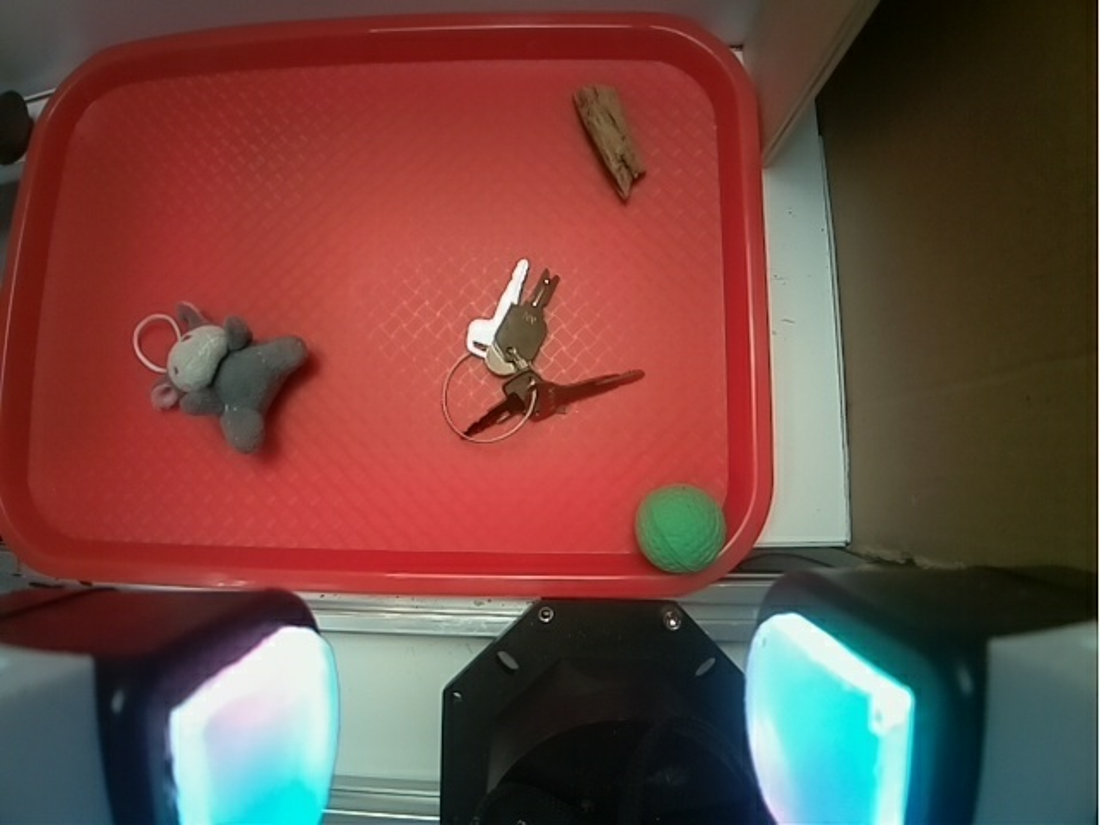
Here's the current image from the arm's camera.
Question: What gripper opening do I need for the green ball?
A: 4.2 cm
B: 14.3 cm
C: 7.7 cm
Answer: A

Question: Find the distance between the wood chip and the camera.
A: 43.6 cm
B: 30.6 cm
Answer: B

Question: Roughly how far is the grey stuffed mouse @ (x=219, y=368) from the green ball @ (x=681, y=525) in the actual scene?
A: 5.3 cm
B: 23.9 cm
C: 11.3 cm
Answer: B

